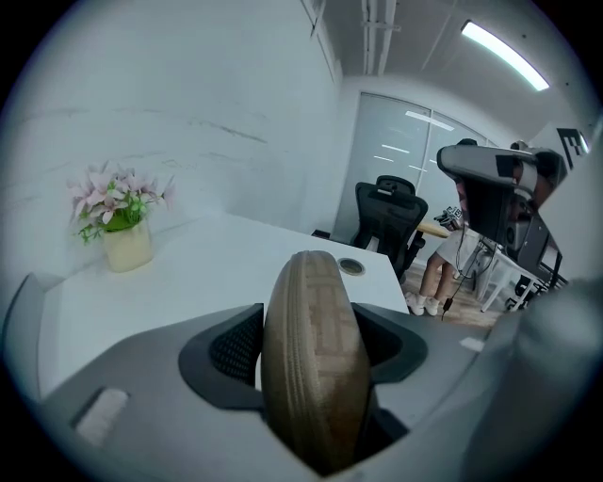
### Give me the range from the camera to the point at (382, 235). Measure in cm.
95.7 cm

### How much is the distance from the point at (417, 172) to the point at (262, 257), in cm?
235.3 cm

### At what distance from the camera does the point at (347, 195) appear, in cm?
200.2 cm

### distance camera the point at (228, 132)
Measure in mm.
393 mm

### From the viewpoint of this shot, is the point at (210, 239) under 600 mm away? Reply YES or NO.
YES

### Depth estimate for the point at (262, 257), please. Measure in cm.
29.6 cm

